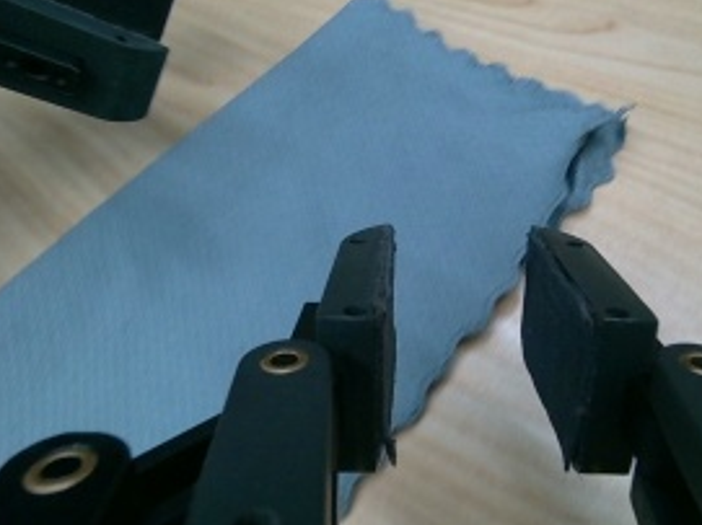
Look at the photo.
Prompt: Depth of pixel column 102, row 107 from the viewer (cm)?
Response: It's 15.0 centimeters away.

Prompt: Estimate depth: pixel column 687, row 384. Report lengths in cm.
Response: 6.1 centimeters from the camera.

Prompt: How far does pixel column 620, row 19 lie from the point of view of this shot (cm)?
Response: It's roughly 19.1 centimeters from the lens.

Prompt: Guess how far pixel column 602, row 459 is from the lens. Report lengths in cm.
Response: I'd estimate 7.2 centimeters.

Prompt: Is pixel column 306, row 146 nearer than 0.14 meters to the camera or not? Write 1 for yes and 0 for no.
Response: 0

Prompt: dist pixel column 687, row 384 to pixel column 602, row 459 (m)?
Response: About 0.017 meters.

